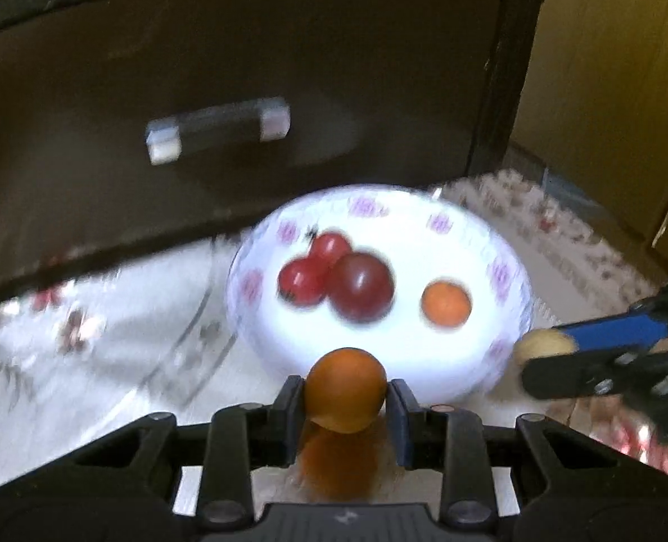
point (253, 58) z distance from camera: 237 millimeters
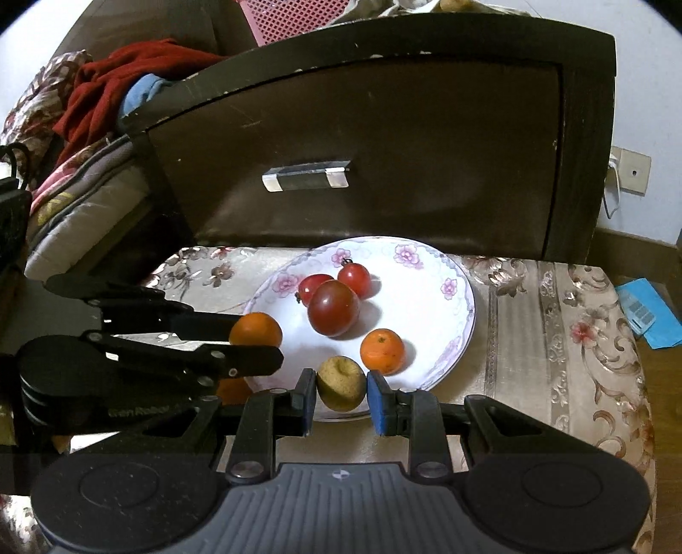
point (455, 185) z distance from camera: 247 millimeters
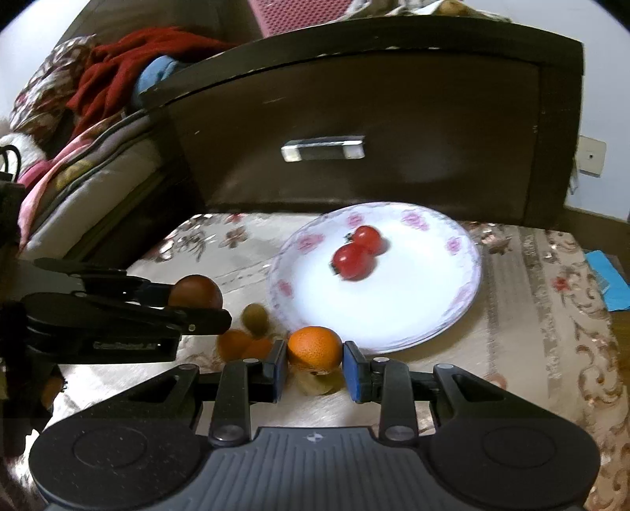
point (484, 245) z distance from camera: 264 millimeters
